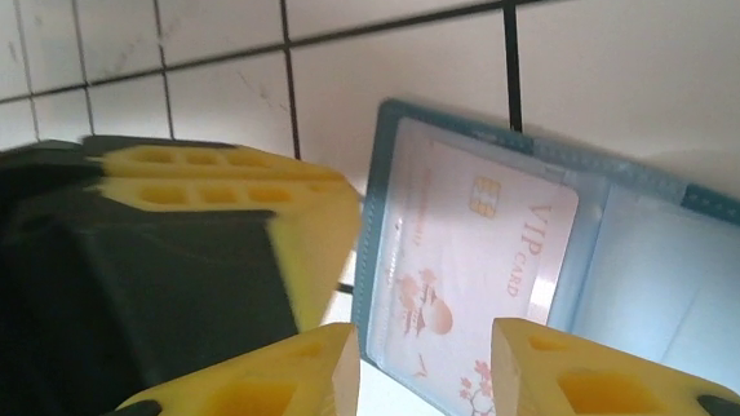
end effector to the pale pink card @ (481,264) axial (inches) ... 2.5
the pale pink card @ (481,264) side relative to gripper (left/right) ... right
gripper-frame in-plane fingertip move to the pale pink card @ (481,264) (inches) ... 0.8 to the right, 1.2 down
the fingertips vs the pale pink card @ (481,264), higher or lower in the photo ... lower
